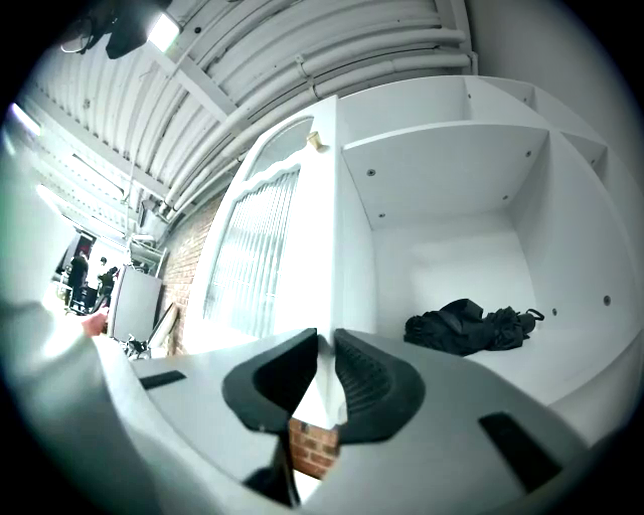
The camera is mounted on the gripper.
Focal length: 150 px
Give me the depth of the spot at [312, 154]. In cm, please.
19.4 cm

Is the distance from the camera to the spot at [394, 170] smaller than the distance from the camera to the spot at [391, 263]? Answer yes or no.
Yes

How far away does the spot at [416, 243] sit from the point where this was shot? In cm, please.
32.7 cm

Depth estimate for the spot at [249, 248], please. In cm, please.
20.9 cm

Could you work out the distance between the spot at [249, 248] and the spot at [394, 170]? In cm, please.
26.8 cm

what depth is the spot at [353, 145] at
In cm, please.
19.8 cm

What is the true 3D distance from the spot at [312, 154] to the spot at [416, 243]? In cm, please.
29.2 cm

